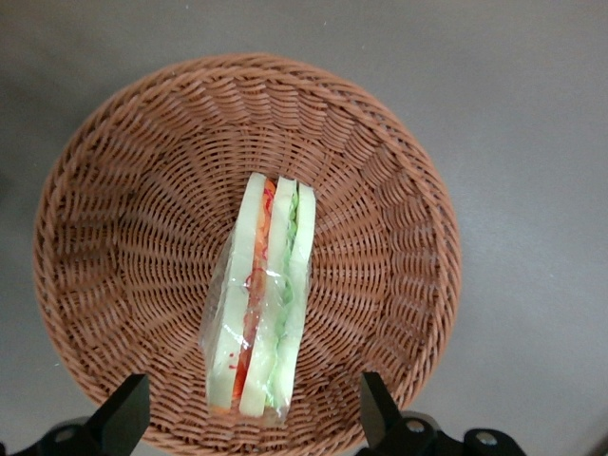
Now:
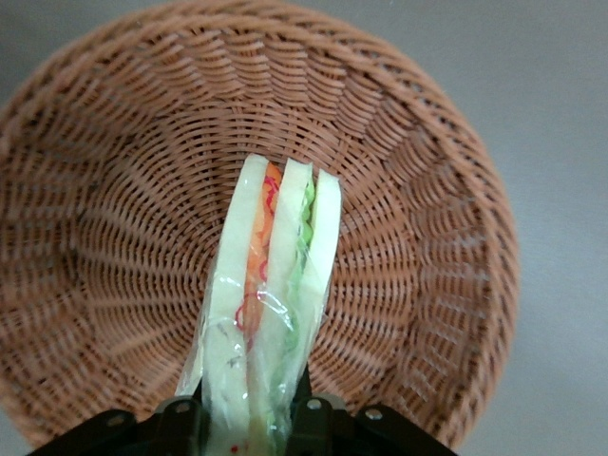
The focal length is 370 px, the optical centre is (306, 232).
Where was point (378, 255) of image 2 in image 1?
[357, 243]
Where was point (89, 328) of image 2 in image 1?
[127, 308]
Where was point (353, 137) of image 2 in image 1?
[336, 152]
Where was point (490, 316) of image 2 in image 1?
[441, 287]
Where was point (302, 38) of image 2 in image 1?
[294, 83]
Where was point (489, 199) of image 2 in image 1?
[436, 197]
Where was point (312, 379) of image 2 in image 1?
[307, 345]
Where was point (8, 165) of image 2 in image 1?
[73, 180]
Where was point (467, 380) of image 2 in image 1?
[426, 337]
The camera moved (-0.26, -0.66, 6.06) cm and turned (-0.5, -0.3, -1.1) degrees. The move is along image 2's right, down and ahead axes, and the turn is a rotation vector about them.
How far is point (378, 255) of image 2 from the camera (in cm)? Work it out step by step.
Match in image 1: (357, 243)
Lens distortion: small
With the camera's turn undone = (357, 243) rotated by (0.5, 0.3, 1.1) degrees = (359, 241)
Shift in x = 359 - 378 = -19 px
Pixels from centre = 359 - 306 = 53 px
Depth = (focal length · move right - pixels from centre · move ahead) / shift = (370 · (-0.26) - 53 · 6.06) / (-19) = (-96.2 - 321.18) / (-19) = -417.38 / (-19) = 22.0 cm
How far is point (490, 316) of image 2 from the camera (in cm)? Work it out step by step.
Match in image 1: (441, 287)
Lens distortion: small
With the camera's turn undone = (441, 287) rotated by (0.5, 0.3, 1.1) degrees = (442, 286)
Shift in x = 442 - 490 = -48 px
Pixels from centre = 442 - 306 = 136 px
Depth = (focal length · move right - pixels from centre · move ahead) / shift = (370 · (-0.26) - 136 · 6.06) / (-48) = (-96.2 - 824.16) / (-48) = -920.36 / (-48) = 19.2 cm
